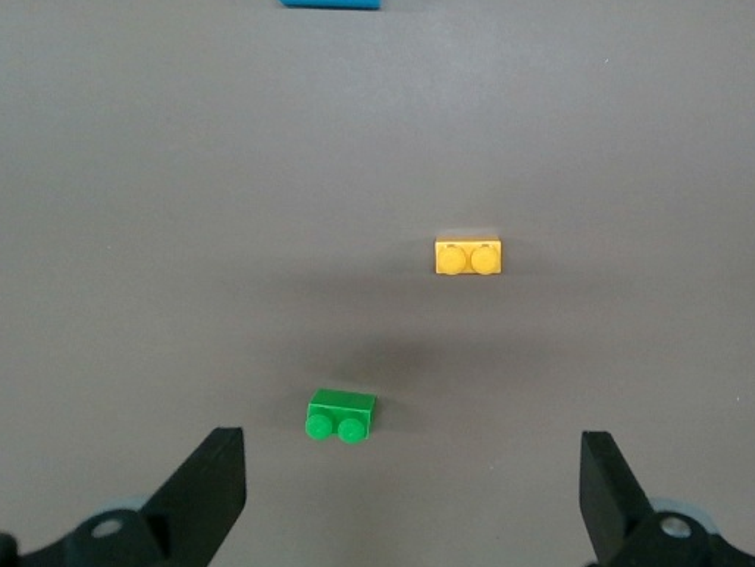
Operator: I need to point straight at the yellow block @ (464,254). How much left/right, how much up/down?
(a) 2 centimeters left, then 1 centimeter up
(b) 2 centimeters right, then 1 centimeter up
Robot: (b)
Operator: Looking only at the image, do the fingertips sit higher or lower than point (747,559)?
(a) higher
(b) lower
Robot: (a)
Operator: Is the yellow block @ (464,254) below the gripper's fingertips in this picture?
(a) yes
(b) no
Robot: (b)
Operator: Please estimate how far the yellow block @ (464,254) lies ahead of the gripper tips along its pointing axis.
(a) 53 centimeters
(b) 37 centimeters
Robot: (b)
